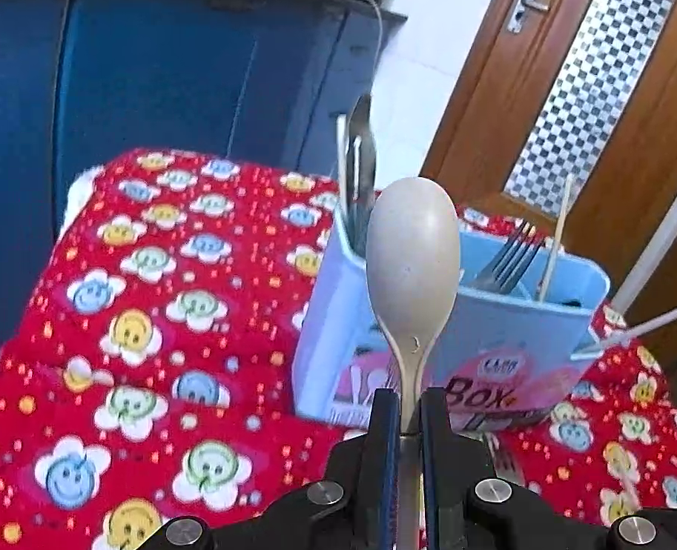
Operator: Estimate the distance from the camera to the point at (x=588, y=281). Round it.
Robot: 29 cm or so.
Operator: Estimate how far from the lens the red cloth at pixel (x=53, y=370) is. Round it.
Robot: It's roughly 23 cm from the lens.
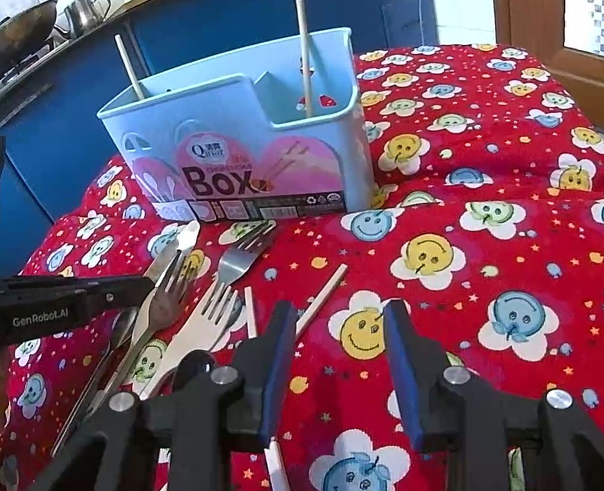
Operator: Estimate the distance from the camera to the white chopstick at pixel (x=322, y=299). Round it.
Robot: 18 cm or so.
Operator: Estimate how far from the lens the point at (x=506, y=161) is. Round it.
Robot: It's roughly 22 cm from the lens.
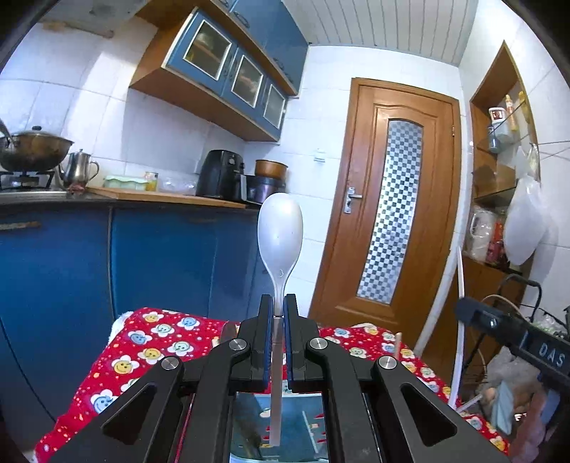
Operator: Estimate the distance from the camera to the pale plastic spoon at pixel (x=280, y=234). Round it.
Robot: 13 cm or so.
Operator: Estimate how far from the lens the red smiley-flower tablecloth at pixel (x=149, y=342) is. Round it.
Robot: It's roughly 28 cm from the lens.
